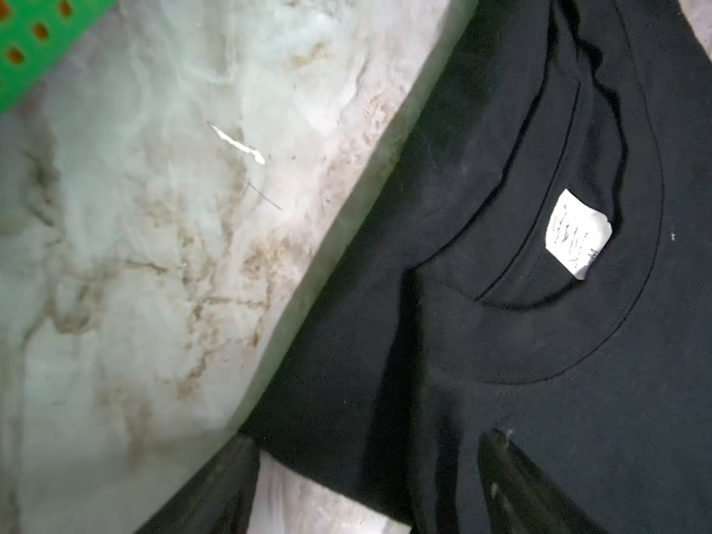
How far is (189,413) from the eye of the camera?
9.0 centimetres

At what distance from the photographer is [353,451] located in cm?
9.5

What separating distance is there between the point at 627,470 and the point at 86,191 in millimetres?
234

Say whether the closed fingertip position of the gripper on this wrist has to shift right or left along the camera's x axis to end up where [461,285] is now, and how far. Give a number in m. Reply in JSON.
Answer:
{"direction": "right", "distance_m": 0.034}

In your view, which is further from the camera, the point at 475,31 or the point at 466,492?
the point at 475,31

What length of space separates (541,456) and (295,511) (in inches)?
3.86

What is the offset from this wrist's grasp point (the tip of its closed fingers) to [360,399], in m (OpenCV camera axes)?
(-0.003, -0.013, 0.002)

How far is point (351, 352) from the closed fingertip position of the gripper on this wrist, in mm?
28

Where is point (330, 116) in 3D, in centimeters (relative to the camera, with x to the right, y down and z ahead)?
(-0.9, -5.0, 10.9)

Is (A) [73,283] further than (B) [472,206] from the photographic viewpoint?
No

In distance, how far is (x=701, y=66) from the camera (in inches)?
6.40

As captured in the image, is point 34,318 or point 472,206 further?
point 472,206

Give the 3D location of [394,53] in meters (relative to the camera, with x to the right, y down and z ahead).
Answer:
(0.015, -0.078, 0.118)

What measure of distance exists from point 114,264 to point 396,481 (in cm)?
10.5

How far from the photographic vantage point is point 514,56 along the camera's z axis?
4.60 inches

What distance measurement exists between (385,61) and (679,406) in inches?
8.46

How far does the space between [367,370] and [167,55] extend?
0.109 metres

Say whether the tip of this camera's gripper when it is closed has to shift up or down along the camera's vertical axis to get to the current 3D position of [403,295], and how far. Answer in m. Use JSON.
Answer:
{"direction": "up", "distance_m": 0.044}

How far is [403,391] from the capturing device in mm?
99

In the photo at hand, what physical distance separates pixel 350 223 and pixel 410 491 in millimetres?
87

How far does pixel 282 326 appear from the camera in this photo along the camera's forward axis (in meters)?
0.100

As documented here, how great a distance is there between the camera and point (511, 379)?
112 millimetres

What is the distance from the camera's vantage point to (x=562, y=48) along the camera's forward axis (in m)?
0.128

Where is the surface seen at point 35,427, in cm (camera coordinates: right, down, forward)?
(-8.2, 3.9, 7.9)

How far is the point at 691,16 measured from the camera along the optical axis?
0.186m
